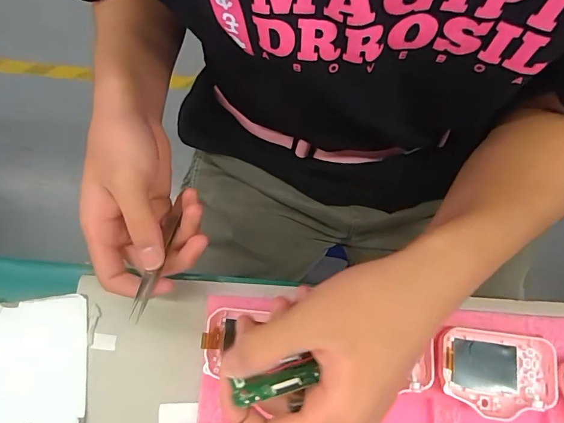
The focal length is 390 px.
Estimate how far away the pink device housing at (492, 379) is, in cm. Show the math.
Endpoints: (441, 374), (557, 374)
True size ≈ 8.7 cm
Size in pixels = 557 - 441 = 116 px
Distance from the camera = focal length * true size / size in pixels = 390 * 8.7 / 116 = 29.2 cm
